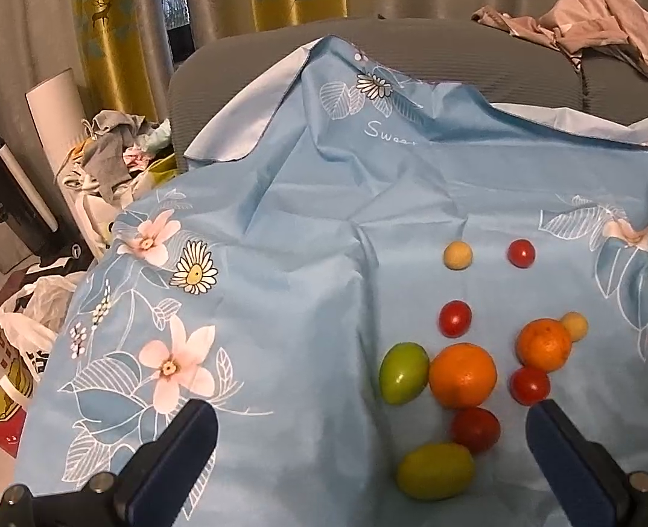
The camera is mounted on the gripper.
1. Measure how far pixel (215, 512) and pixel (507, 348) are from each other. Report lengths in inches.
That's roughly 9.7 inches.
2. Give an estimate of the distance between pixel (286, 9) and pixel (563, 11). Report lengths in inches.
It's about 26.8 inches.
3. Say whether pixel (541, 356) sits closer to the lens than pixel (610, 316) does.
yep
4. Calculate the distance from pixel (541, 356) to pixel (610, 316). Report lengths in inches.
It's about 4.4 inches.
5. farther from camera: pixel (507, 348) than pixel (563, 11)?
nope
